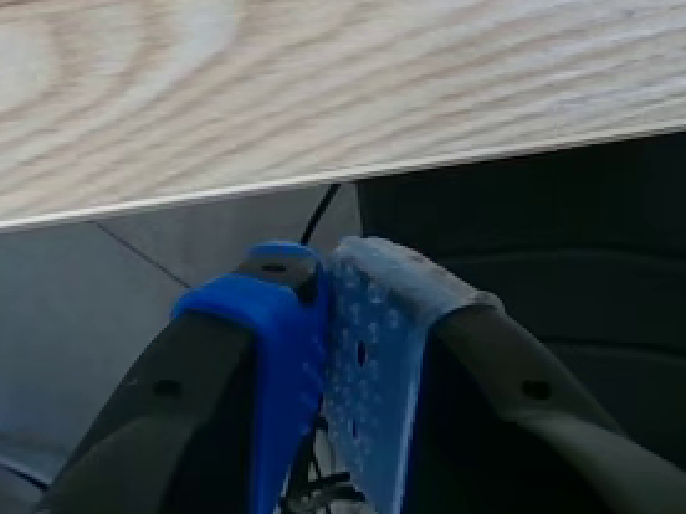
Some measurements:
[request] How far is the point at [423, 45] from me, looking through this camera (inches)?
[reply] about 6.5in
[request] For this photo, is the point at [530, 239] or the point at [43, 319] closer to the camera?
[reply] the point at [530, 239]
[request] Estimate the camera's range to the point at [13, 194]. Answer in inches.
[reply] about 6.4in
